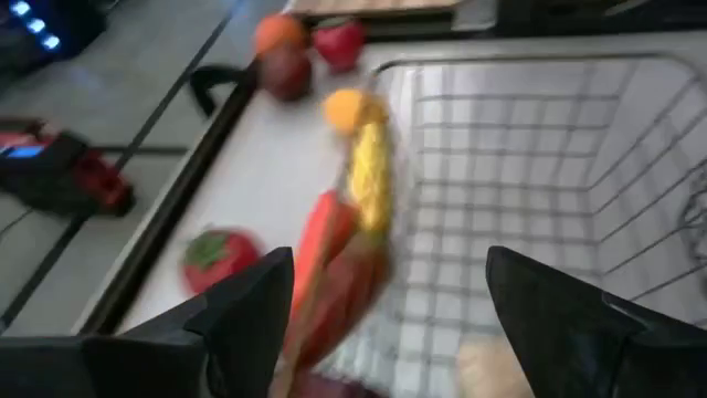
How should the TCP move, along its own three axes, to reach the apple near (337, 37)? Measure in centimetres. 3.8cm to the left, 10.0cm up, 41.6cm forward.
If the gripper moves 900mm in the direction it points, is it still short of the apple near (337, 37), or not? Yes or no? No.
